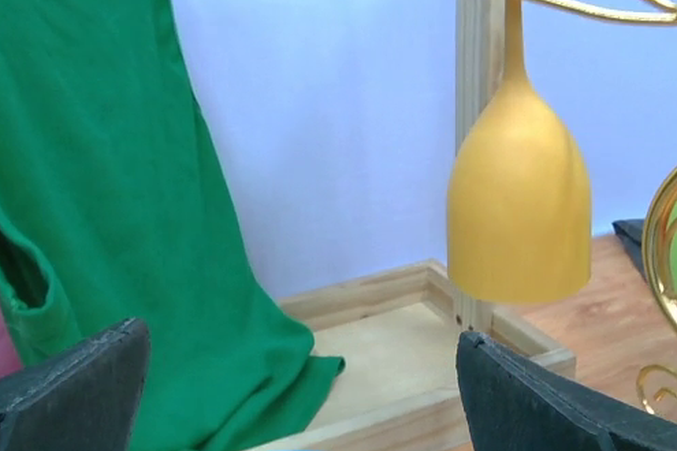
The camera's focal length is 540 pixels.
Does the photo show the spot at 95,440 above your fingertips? no
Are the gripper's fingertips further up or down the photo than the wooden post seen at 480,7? down
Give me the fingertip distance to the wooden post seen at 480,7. 37.5 cm
